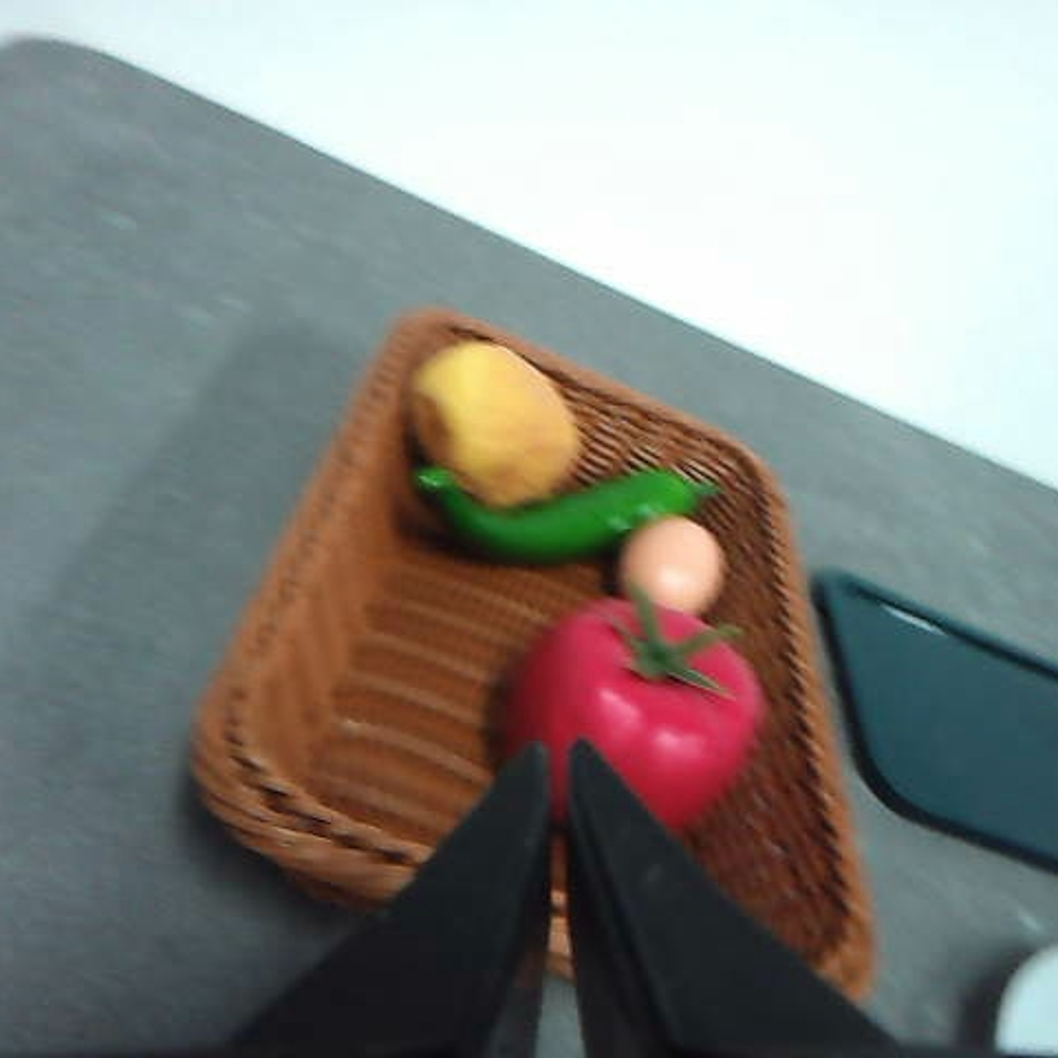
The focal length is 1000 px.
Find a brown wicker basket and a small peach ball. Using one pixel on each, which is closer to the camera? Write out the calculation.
Brown wicker basket: at (311, 706), depth ≈ 31.5 cm
Small peach ball: at (673, 565), depth ≈ 41.6 cm
Comparison: 31.5 < 41.6
Closer to the camera: brown wicker basket
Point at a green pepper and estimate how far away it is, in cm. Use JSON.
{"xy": [563, 514], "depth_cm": 42.5}
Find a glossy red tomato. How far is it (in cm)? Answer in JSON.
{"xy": [631, 702], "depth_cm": 29.6}
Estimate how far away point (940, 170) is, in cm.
70.7
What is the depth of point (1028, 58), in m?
0.666
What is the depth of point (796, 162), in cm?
70.0
